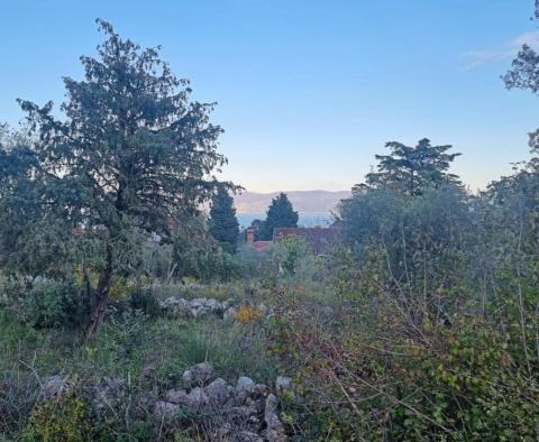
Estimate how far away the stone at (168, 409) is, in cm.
341.6
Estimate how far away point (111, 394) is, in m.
3.535
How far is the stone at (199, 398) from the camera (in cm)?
355.9
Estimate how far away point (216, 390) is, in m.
3.651
